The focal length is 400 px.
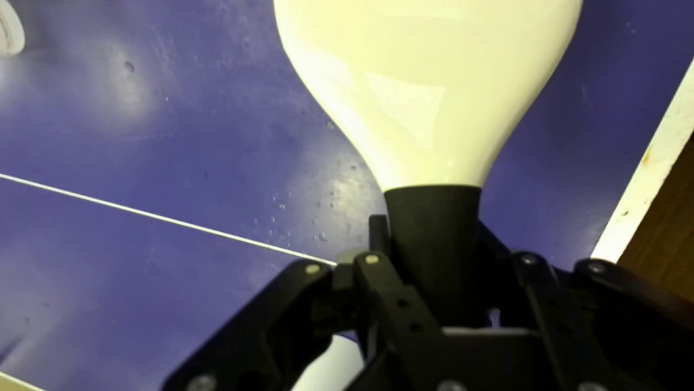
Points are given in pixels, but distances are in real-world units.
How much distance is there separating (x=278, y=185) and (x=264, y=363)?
1.012 ft

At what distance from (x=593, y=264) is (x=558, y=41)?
2.82 inches

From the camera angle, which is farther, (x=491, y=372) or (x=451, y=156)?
(x=451, y=156)

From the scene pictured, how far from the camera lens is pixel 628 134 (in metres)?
0.27

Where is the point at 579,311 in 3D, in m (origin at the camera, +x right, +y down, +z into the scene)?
(0.054, 0.027, 0.094)

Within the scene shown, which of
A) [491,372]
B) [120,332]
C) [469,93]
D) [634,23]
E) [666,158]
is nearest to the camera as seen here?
[491,372]

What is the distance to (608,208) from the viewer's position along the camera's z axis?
0.30 meters

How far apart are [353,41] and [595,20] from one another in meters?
0.19

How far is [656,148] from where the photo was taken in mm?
269

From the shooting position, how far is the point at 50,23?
1.192ft

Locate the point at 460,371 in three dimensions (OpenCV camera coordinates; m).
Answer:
(0.020, 0.032, 0.074)

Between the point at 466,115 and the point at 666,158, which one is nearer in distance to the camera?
the point at 466,115

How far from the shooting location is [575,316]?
9.2cm

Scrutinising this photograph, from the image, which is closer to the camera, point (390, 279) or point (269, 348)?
point (269, 348)

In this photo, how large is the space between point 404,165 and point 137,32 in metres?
0.31

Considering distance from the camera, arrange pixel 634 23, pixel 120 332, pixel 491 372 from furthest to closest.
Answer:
pixel 120 332, pixel 634 23, pixel 491 372

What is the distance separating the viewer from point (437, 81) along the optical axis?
131 millimetres

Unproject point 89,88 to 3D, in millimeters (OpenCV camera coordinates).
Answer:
(-257, -106, 391)

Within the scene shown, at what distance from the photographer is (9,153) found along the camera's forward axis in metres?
0.48

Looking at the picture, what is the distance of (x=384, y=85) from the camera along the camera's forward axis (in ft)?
0.44

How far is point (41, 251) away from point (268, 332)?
2.177 feet

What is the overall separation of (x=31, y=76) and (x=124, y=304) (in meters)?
0.35

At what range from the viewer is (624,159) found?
0.919 feet
